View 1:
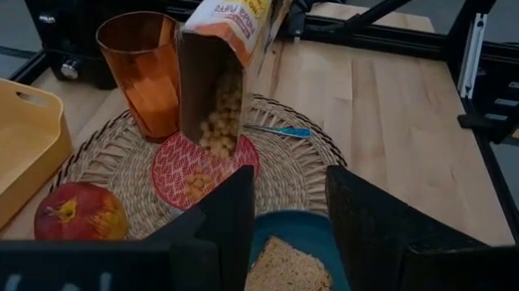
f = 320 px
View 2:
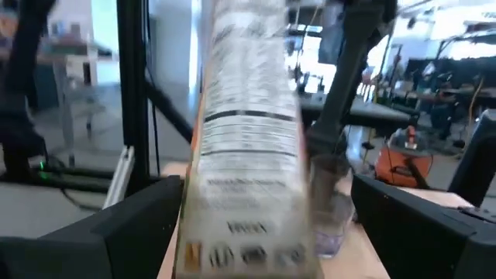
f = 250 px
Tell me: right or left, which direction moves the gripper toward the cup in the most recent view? Right
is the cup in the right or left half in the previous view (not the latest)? Left
